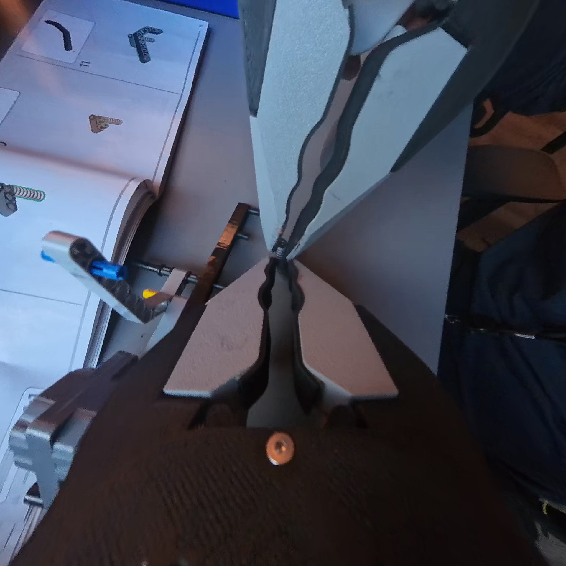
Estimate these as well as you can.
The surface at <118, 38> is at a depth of 19.8 cm.
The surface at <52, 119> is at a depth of 16.3 cm.
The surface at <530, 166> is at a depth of 37.5 cm.
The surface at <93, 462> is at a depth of 5.1 cm.
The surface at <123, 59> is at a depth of 19.2 cm.
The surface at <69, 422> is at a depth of 7.7 cm.
